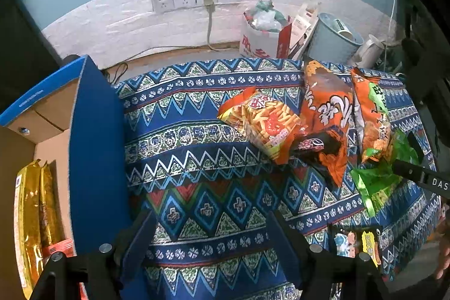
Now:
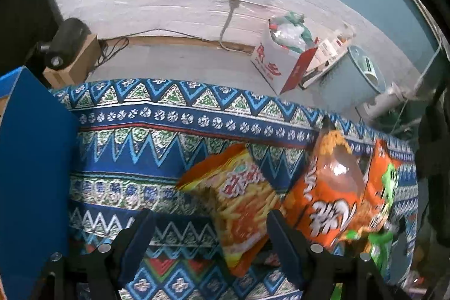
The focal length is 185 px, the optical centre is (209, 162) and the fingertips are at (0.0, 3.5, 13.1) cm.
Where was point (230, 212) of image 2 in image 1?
[260, 116]
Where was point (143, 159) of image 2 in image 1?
[187, 111]
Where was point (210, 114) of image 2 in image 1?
[225, 76]
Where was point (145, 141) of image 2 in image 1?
[185, 99]
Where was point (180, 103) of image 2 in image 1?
[201, 73]
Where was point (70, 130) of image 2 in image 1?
[120, 113]
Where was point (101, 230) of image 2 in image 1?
[162, 173]
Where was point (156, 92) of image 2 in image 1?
[182, 70]
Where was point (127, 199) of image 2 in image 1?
[181, 139]
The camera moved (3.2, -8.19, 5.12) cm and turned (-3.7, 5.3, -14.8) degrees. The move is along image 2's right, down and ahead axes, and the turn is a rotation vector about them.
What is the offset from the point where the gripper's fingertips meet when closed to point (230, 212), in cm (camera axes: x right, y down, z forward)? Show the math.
In image 1: (260, 116)
Lens distortion: small
Corrected for the turn = (260, 116) rotated by (3.7, -5.3, 14.8) degrees = (254, 117)
Shift in y = 117 - 212 = -95 px
Pixels from centre = 117 - 162 = -45 px
Depth = (focal length × move down - pixels from centre × move ahead) / shift = (185 × (-8.19) - (-45) × 5.12) / (-95) = (-1515.15 - (-230.4)) / (-95) = -1284.75 / (-95) = 13.5 cm
Right of the camera = (x - centre x) × depth / focal length = (230 - 209) × 13.5 / 185 = 1.5 cm
Down from the camera = (y - centre y) × depth / focal length = (212 - 162) × 13.5 / 185 = 3.6 cm
From the fingertips = (right, down, depth) - fingertips = (1.5, 3.6, 13.5) - (0.0, 3.5, 13.1) = (1.5, 0.1, 0.4) cm
If I closed now, would that point be between the fingertips? yes
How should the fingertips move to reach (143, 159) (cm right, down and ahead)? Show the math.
In image 1: (187, 111)
Lens distortion: small
Corrected for the turn = (187, 111) rotated by (3.7, -5.3, 14.8) degrees = (185, 91)
Shift in y = 91 - 159 = -68 px
Pixels from centre = 91 - 162 = -71 px
Depth = (focal length × move down - pixels from centre × move ahead) / shift = (185 × (-8.19) - (-71) × 5.12) / (-68) = (-1515.15 - (-363.52)) / (-68) = -1151.63 / (-68) = 16.9 cm
Right of the camera ≈ -6.3 cm
Down from the camera ≈ -0.3 cm
From the fingertips = (right, down, depth) - fingertips = (-6.3, -0.3, 16.9) - (0.0, 3.5, 13.1) = (-6.3, -3.8, 3.8) cm
If I closed now, would that point be between the fingertips? no
